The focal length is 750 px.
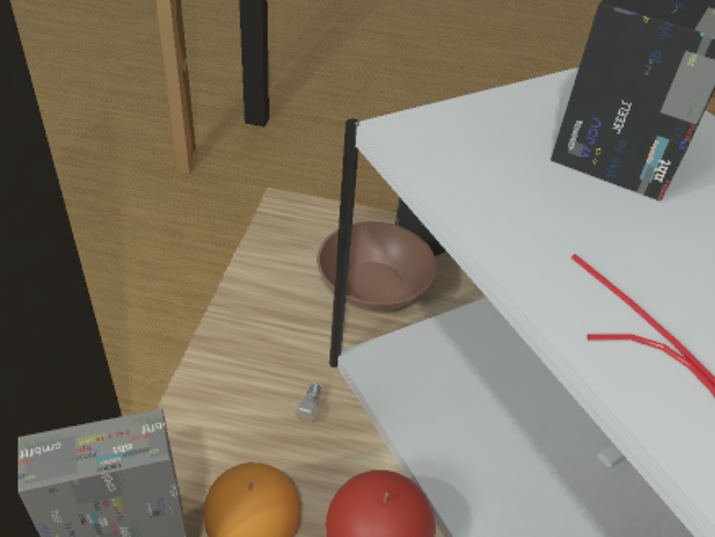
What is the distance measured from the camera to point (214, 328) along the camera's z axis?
74.3 centimetres

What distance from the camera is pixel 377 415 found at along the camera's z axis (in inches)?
26.16

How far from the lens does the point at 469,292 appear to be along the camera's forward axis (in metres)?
0.80

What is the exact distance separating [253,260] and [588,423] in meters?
0.38

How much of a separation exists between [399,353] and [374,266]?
0.13 meters

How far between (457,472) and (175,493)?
259 millimetres

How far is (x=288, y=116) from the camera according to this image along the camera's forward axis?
94.53 inches

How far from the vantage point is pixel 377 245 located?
2.702 feet

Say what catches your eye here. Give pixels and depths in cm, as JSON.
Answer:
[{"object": "box", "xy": [106, 505], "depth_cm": 45.1}, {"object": "bowl", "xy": [381, 265], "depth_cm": 81.9}, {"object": "bolt", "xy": [309, 405], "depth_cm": 66.3}]

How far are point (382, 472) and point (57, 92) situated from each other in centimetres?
222.0

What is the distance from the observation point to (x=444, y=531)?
0.60 meters

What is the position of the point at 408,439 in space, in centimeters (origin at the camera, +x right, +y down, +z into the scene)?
(4.5, 14.9, 64.9)

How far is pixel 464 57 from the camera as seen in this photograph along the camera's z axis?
2.75m

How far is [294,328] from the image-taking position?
75.1 cm

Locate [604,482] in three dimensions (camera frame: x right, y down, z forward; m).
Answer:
(0.208, 0.180, 0.633)
